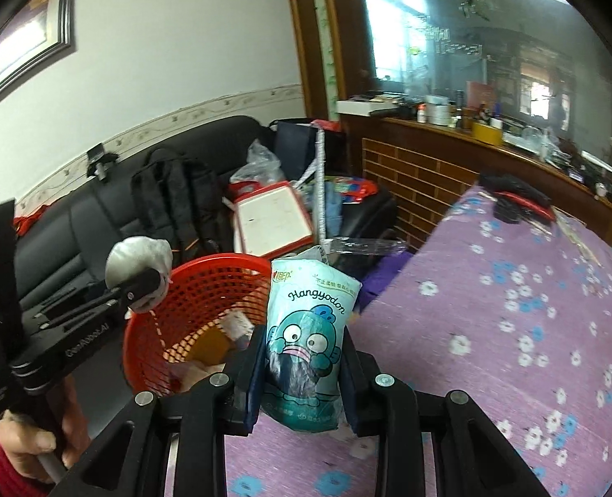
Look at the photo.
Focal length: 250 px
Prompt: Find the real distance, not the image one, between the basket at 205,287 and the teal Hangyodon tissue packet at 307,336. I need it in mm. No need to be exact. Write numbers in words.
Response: two hundred sixty-three millimetres

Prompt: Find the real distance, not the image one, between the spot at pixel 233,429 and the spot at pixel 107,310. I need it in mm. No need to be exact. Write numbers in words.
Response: one hundred six millimetres

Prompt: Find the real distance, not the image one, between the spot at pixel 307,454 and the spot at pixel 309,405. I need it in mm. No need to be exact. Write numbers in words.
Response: one hundred twenty-four millimetres

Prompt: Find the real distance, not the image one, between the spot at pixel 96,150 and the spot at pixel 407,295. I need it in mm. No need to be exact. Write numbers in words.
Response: one thousand two hundred one millimetres

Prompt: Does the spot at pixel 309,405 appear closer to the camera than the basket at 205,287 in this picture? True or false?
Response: true

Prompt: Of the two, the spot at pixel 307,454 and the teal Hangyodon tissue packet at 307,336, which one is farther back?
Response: the spot at pixel 307,454

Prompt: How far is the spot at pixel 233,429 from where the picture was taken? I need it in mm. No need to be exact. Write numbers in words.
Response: fifty-nine millimetres

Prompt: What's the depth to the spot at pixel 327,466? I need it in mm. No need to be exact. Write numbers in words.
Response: one hundred forty-one millimetres

